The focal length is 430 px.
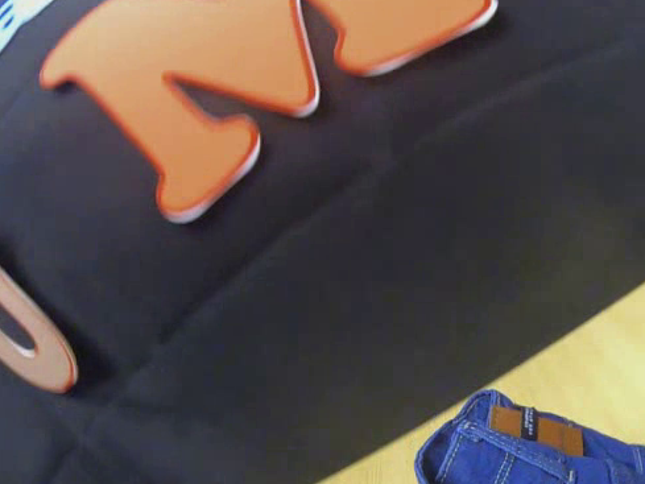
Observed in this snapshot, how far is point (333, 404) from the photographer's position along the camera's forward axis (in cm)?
45.7

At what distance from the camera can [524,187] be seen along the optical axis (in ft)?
1.197

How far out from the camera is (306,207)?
380 millimetres

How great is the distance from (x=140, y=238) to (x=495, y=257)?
13.71 inches

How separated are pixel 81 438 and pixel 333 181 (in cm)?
52.2

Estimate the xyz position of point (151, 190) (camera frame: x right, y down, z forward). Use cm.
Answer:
(-16.2, -6.2, 37.3)

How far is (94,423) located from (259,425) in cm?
24.7

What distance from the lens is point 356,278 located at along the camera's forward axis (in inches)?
15.84

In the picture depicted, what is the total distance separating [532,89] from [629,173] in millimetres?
147

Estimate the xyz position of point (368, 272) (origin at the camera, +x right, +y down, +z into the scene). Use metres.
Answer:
(0.044, 0.033, 0.399)

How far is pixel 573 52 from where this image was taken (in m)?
0.317

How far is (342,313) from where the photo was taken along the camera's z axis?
0.416 meters

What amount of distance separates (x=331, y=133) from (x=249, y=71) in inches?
3.85

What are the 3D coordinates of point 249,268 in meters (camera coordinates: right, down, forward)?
(-0.069, 0.026, 0.402)

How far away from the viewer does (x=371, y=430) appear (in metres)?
0.469

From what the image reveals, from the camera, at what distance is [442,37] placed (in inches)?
12.60

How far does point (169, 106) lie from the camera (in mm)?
343

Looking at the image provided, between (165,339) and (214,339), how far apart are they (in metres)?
0.058
